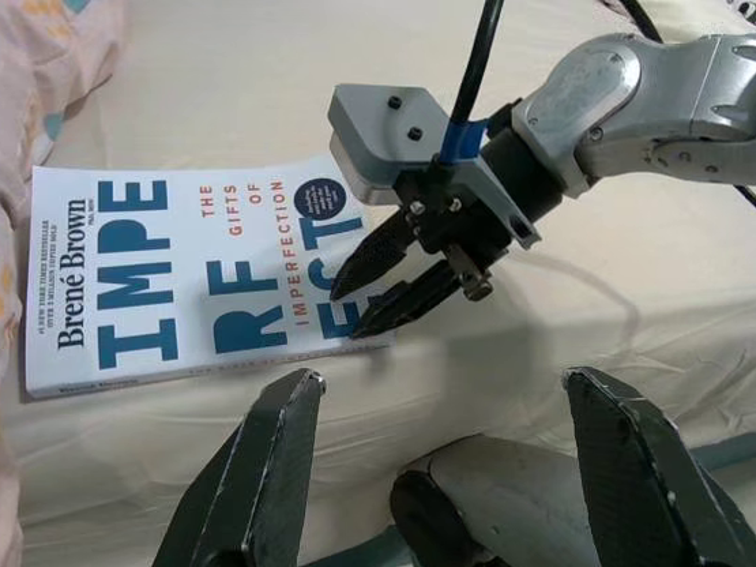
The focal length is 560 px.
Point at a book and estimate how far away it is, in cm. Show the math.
Position in the image: (170, 273)
Opposite edges: (28, 283), (336, 270)
Size in the image = sqrt((336 - 28)**2 + (283 - 270)**2) = 308 px
Actual size ~ 16.3 cm
Depth = focal length * actual size / size in the image = 560 * 16.3 / 308 = 29.6 cm
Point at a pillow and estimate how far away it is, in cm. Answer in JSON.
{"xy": [34, 55], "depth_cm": 35.6}
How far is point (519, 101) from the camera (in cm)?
27.8
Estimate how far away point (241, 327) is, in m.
0.306
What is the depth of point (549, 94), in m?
0.259
